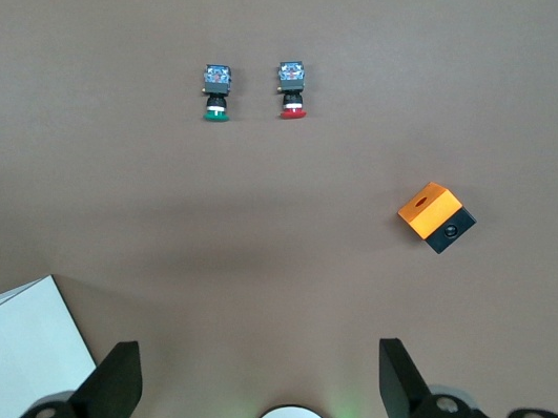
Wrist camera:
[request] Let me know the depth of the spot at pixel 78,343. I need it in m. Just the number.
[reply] 0.698
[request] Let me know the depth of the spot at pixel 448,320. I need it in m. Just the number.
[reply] 0.675
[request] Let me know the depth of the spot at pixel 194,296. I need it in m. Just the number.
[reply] 0.691
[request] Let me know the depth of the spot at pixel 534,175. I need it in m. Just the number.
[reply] 0.615
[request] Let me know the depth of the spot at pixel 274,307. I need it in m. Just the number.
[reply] 0.688
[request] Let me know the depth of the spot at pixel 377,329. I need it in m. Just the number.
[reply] 0.686
